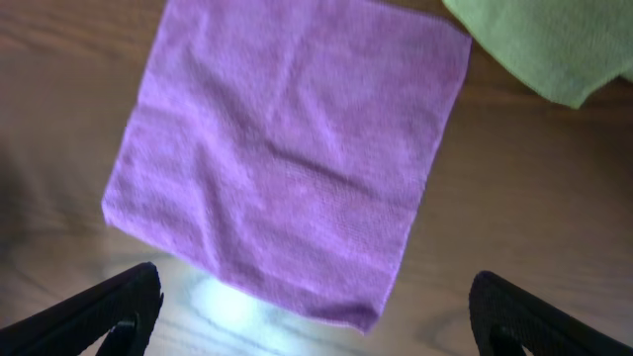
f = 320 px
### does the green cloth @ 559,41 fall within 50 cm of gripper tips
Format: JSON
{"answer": true}

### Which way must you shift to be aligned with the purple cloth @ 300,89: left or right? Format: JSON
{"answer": "left"}

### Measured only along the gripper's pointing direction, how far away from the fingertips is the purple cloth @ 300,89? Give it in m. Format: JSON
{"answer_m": 0.236}

